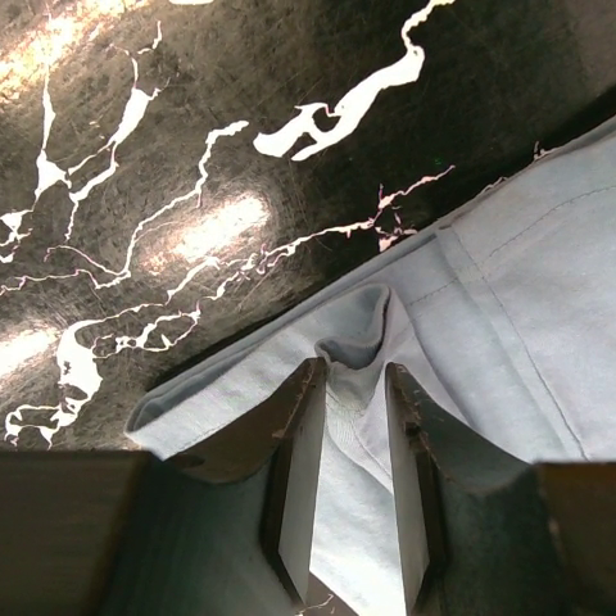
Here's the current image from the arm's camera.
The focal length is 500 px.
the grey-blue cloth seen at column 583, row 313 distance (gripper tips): 86 millimeters.
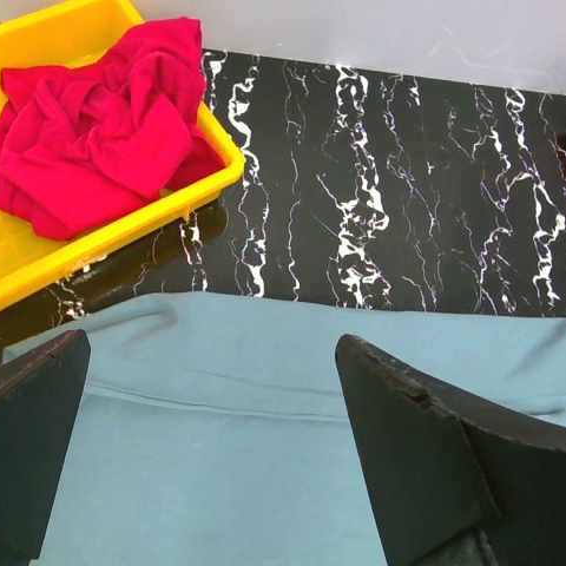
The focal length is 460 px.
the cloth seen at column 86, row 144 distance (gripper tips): 282 millimeters.
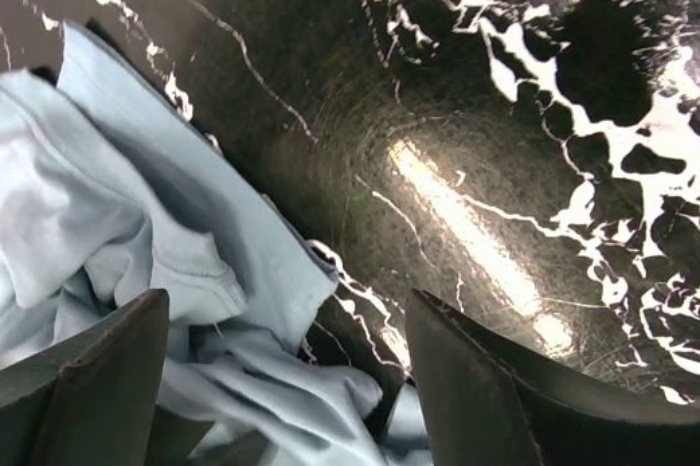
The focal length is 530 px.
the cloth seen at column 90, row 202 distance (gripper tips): 180 millimeters.
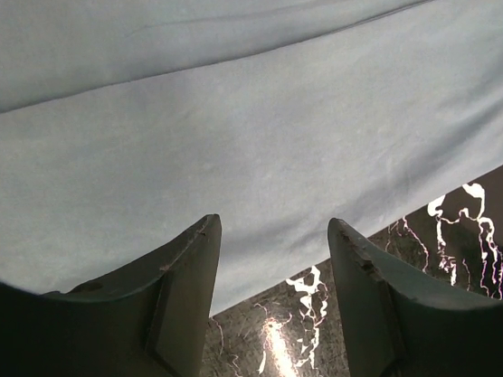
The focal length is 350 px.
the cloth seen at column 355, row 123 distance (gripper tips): 116 millimeters.
